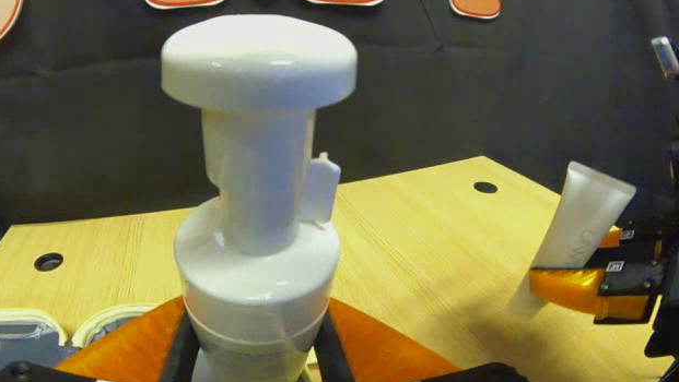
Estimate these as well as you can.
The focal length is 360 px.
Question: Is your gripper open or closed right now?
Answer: It is partly open, with its fingers around an object.

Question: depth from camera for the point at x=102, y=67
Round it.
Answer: Approx. 15 inches.

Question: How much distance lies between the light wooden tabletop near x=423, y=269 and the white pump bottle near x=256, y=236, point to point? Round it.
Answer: Approx. 18 inches.

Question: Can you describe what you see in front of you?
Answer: A glossy white pump-style bottle stands upright between my gripper's fingers, above a light wooden table. On the right, another gripper is holding a pale tube. A dark cloth-like backdrop hangs behind the table.

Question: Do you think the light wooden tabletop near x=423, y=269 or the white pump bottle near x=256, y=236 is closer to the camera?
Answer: The white pump bottle.

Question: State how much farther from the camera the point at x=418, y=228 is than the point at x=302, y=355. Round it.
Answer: Approx. 19 inches.

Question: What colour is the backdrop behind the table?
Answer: Black or very dark grey

